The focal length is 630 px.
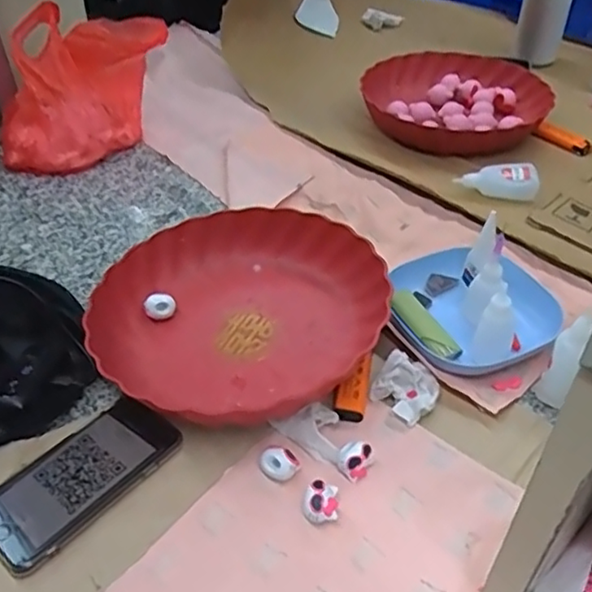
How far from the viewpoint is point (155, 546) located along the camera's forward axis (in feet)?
1.352

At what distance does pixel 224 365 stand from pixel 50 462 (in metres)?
0.150

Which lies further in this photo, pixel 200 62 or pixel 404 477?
pixel 200 62

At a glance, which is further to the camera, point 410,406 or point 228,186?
point 228,186

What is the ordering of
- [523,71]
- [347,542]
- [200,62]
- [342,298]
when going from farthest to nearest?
1. [200,62]
2. [523,71]
3. [342,298]
4. [347,542]

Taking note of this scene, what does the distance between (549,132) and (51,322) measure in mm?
652

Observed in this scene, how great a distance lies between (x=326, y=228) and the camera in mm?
594

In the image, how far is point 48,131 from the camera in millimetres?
804

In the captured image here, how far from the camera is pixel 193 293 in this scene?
59.5 centimetres

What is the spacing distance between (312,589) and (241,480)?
3.59 inches

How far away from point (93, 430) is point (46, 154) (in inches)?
17.21

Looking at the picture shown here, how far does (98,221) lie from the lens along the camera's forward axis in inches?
27.60

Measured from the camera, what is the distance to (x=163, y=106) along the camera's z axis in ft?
3.117

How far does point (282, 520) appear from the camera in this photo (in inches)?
16.73

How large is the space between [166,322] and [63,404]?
4.65 inches

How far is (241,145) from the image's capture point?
0.812 m

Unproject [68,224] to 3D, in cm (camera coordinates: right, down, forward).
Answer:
(-25.5, -8.0, 70.2)

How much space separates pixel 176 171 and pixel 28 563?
1.649 ft

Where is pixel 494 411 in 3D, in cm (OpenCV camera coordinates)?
(15.5, 8.9, 48.8)

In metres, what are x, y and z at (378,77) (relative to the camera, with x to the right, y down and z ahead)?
(0.119, -0.314, 0.899)

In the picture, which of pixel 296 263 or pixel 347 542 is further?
pixel 296 263

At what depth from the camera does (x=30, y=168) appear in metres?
0.798

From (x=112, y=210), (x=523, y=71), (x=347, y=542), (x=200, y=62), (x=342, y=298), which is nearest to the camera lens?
(x=347, y=542)
